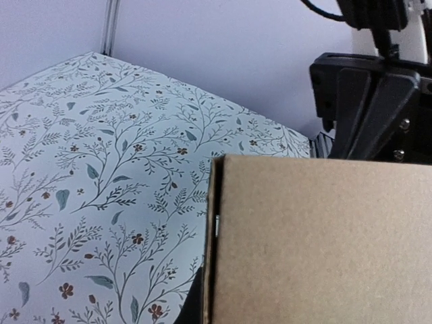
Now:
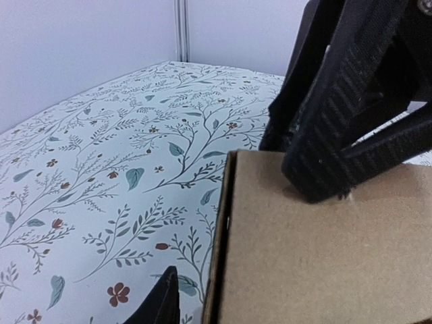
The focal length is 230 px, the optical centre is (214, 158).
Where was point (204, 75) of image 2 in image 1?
[122, 78]
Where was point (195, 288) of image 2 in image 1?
[111, 284]
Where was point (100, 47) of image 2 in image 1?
[29, 41]
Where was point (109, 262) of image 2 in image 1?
[55, 269]
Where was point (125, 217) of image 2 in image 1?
[61, 234]
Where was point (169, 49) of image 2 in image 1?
[95, 40]
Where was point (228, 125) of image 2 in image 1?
[134, 147]
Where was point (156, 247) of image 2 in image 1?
[85, 257]
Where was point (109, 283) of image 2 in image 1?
[59, 284]
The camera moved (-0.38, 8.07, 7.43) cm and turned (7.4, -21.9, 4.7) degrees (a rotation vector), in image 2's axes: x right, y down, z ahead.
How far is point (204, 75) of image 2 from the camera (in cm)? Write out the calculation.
Same point in image 1: (122, 78)
Lens distortion: too large to triangulate
Depth by eye ≈ 52.1 cm
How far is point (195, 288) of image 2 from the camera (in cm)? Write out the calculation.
Same point in image 1: (111, 284)
Lens distortion: too large to triangulate
Depth by eye ≈ 13.1 cm
